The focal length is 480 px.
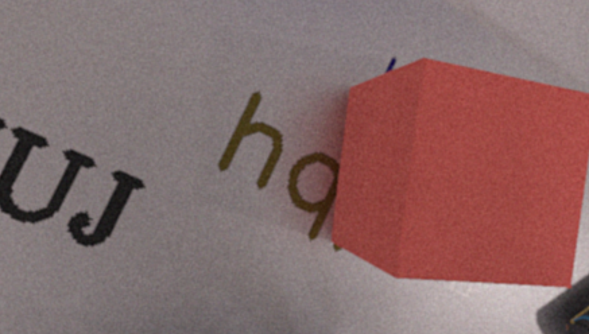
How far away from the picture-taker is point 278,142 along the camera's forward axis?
0.113m

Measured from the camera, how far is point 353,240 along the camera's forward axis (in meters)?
0.101

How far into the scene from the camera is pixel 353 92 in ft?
0.371

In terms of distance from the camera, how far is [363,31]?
0.385ft

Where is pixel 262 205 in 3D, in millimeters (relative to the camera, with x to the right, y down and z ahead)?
(-7, 9, 113)

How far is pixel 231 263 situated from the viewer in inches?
4.38

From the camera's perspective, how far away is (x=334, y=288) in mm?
117

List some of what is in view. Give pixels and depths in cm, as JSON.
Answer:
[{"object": "block", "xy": [464, 175], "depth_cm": 8.2}]

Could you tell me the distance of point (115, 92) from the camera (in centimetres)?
10.5

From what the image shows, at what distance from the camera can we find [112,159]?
105 millimetres

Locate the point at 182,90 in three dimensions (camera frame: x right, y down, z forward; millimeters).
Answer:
(-24, -16, 108)
